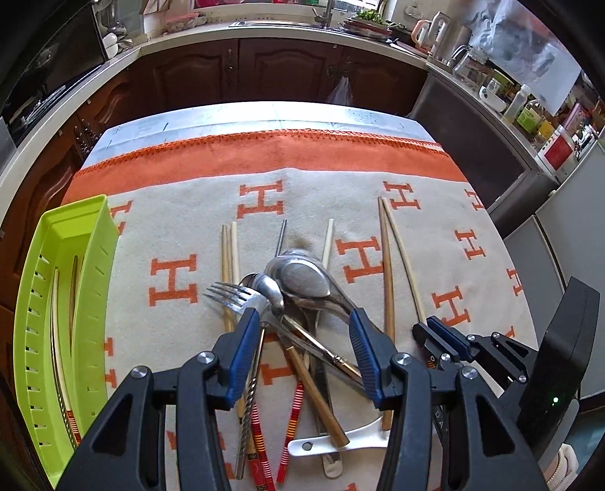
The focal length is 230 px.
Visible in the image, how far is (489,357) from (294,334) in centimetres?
15.8

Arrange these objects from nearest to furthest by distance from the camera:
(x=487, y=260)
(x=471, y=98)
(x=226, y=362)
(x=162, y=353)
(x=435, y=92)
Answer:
(x=226, y=362), (x=162, y=353), (x=487, y=260), (x=471, y=98), (x=435, y=92)

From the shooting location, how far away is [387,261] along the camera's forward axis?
214mm

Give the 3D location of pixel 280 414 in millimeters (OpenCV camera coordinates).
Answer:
(-15, 116, 141)

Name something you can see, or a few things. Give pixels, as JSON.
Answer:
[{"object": "green tray", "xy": [95, 264]}]

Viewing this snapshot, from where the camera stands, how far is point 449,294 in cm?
21.0

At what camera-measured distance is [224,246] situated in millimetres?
195

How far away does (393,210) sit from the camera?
25.2cm

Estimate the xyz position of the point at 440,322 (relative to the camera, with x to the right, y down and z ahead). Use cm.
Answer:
(12.3, 5.8, 17.3)

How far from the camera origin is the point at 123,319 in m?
0.152

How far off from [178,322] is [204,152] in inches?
8.18

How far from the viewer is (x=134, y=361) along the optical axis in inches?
5.45

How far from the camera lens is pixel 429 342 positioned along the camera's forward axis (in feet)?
0.530

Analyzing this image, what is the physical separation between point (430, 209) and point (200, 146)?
0.312m

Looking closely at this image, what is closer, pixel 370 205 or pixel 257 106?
pixel 370 205

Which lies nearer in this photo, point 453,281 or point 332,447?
point 332,447

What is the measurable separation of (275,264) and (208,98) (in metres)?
0.809

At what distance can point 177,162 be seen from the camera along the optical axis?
0.241 meters
